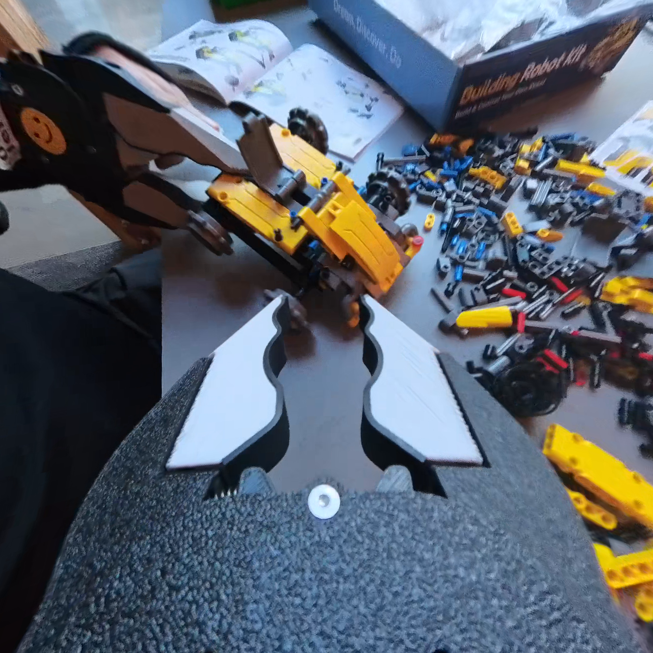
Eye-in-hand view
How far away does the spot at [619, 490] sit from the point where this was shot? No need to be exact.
0.15 m
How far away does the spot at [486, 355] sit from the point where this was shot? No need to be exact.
0.19 m
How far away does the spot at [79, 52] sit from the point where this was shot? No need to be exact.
0.17 m
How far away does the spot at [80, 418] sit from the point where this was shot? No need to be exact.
0.20 m
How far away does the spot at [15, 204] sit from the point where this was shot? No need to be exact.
1.30 m
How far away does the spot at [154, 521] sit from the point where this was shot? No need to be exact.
0.05 m
